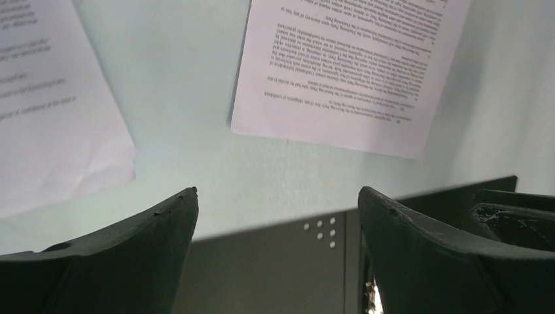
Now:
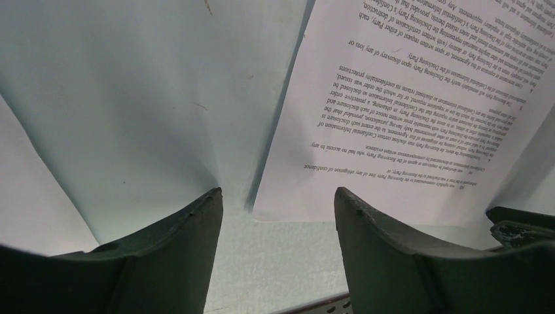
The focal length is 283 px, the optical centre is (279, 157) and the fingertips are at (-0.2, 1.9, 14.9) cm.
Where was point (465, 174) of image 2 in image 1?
[398, 110]
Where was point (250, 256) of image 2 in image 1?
[234, 165]
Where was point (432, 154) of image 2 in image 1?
[363, 90]
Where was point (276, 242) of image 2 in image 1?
[253, 155]
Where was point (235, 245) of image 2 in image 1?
[221, 155]
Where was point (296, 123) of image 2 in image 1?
[254, 61]
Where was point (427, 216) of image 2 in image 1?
[372, 146]
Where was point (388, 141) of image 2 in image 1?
[324, 78]
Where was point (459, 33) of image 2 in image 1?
[359, 2]
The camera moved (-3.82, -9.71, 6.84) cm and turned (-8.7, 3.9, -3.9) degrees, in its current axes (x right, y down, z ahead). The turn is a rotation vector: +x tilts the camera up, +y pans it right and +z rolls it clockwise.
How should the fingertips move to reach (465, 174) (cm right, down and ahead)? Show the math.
Match in image 1: (398, 110)
Lens distortion: small
Without the rotation = (398, 110) rotated by (8.7, -3.9, 3.9) degrees = (384, 74)
Disparity in y = 74 - 174 = -100 px
Pixels from centre = 74 - 157 = -83 px
Depth = (focal length × move down - pixels from centre × move ahead) / disparity = (283 × (-9.71) - (-83) × 6.84) / (-100) = (-2747.93 - (-567.72)) / (-100) = -2180.21 / (-100) = 21.8 cm
Right of the camera ≈ 14.5 cm
Down from the camera ≈ 1.4 cm
Offset = (right, down, depth) - fingertips = (14.5, 1.4, 21.8) - (-0.2, 1.9, 14.9) = (14.7, -0.5, 6.9) cm
Between the fingers? no
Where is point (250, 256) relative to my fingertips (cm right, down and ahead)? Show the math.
Match in image 1: (234, 165)
Lens distortion: small
Without the rotation = (234, 165) rotated by (8.7, -3.9, 3.9) degrees = (215, 118)
Disparity in y = 118 - 256 = -138 px
Pixels from centre = 118 - 157 = -39 px
Depth = (focal length × move down - pixels from centre × move ahead) / disparity = (283 × (-9.71) - (-39) × 6.84) / (-138) = (-2747.93 - (-266.76)) / (-138) = -2481.17 / (-138) = 18.0 cm
Right of the camera = (x - centre x) × depth / focal length = (250 - 279) × 18.0 / 283 = -1.8 cm
Down from the camera = (y - centre y) × depth / focal length = (256 - 157) × 18.0 / 283 = 6.3 cm
Offset = (right, down, depth) - fingertips = (-1.8, 6.3, 18.0) - (-0.2, 1.9, 14.9) = (-1.6, 4.4, 3.1) cm
Between the fingers? no
